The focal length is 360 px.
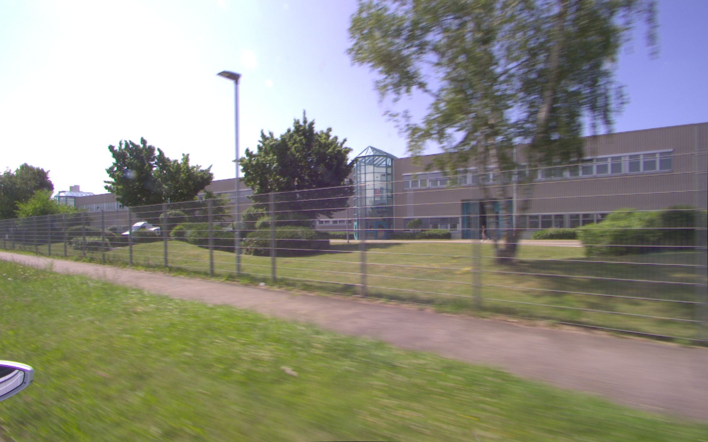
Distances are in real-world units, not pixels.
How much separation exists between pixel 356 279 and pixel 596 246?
6.52 m

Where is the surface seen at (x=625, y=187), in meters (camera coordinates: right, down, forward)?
(26.51, -3.78, 35.47)

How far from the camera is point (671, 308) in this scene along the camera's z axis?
497 centimetres

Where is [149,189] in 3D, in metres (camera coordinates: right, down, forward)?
(-16.20, -2.88, 28.69)

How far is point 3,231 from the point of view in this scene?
25112mm

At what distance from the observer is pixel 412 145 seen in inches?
352

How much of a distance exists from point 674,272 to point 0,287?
13380mm

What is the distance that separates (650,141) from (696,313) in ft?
129

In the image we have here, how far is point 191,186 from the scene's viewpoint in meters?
30.6

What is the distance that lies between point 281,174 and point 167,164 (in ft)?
39.8

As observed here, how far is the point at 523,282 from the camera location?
658cm

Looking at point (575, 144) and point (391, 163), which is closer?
point (575, 144)

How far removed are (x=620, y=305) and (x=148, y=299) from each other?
778 centimetres

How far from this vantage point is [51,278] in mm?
8966

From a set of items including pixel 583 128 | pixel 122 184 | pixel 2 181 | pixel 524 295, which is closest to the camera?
pixel 524 295

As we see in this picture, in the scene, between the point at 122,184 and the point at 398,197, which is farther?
the point at 398,197

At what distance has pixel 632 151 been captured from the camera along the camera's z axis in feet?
115

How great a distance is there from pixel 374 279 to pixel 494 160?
12.0 ft

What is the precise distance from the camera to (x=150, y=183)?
27716 millimetres

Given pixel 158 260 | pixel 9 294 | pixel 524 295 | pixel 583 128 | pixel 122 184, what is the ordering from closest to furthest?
pixel 524 295
pixel 583 128
pixel 9 294
pixel 158 260
pixel 122 184

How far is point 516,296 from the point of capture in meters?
5.98

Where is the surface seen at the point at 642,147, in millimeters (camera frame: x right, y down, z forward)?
(27679, -7454, 34759)

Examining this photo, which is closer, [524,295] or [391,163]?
[524,295]
